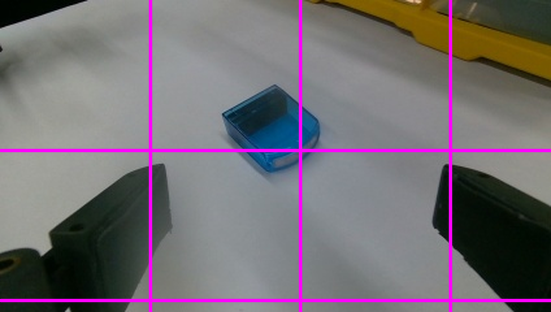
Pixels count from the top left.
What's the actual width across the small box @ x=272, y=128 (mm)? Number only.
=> 55
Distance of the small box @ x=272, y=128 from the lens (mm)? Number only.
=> 197
